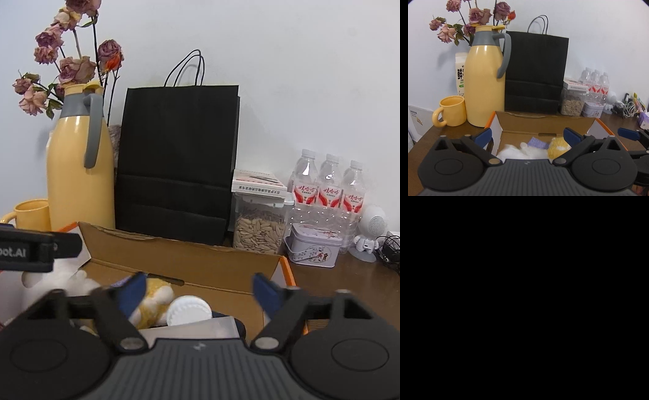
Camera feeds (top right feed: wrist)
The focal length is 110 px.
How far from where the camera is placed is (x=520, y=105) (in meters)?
0.471

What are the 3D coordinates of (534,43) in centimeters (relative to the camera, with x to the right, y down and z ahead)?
(2.4, -21.8, 39.4)

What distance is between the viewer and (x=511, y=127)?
1.063 ft

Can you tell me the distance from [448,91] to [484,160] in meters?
0.684

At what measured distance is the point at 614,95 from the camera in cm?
51.1

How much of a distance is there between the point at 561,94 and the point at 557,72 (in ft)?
0.355

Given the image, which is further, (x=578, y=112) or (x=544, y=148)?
(x=578, y=112)

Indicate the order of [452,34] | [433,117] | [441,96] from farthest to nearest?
[441,96], [452,34], [433,117]

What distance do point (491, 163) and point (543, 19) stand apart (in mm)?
561

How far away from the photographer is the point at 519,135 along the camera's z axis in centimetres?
32.2

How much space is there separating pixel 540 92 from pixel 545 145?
228 millimetres

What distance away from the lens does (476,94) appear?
0.978 feet

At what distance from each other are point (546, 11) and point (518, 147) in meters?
0.591

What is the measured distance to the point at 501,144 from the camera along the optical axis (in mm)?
276

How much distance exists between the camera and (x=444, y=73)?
521 millimetres

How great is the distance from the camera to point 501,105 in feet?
1.154

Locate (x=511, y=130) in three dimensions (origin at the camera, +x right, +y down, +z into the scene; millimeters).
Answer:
(-49, 91, 327)

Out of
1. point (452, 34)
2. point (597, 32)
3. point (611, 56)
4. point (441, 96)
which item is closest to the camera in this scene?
point (452, 34)

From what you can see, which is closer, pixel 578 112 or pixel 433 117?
pixel 433 117

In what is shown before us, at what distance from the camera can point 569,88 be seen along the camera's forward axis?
397mm

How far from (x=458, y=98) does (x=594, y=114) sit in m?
0.584

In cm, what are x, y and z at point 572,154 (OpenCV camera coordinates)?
(3.0, 3.6, 6.6)

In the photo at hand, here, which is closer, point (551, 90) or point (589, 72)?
point (551, 90)
